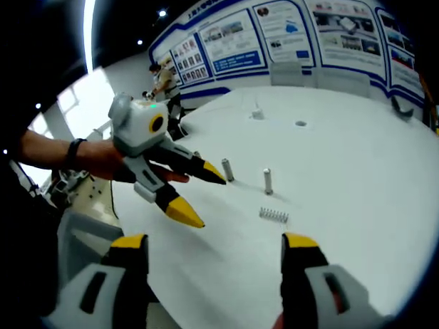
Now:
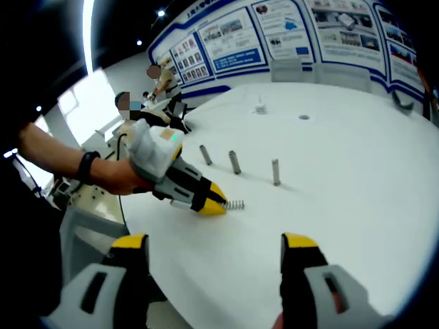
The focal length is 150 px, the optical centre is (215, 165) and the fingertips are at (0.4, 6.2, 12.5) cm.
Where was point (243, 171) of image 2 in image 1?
[236, 179]
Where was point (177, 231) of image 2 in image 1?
[172, 236]
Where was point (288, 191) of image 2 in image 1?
[281, 200]
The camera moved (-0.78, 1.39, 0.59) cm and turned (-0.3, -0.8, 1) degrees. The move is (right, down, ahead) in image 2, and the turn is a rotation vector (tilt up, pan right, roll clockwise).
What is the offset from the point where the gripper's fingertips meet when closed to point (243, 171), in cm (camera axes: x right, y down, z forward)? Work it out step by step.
Same point in image 1: (236, 179)
Lens distortion: small
Corrected for the turn = (236, 179) rotated by (0.3, 0.8, -1) degrees = (238, 178)
Parallax in y = 178 - 171 = 7 px, too small to triangulate
Depth ≈ 33.2 cm
Right of the camera ≈ 6.3 cm
Down from the camera ≈ 1.2 cm
From the fingertips = (right, down, depth) - fingertips = (6.3, 1.2, 33.2) - (0.4, 6.2, 12.5) = (5.9, -5.0, 20.7) cm
Between the fingers? no
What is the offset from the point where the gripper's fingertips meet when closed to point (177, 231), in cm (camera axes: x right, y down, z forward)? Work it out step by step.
Same point in image 1: (172, 236)
Lens distortion: too large to triangulate
Depth ≈ 26.2 cm
Right of the camera ≈ -7.4 cm
Down from the camera ≈ 12.6 cm
From the fingertips = (right, down, depth) - fingertips = (-7.4, 12.6, 26.2) - (0.4, 6.2, 12.5) = (-7.8, 6.4, 13.7) cm
Between the fingers? no
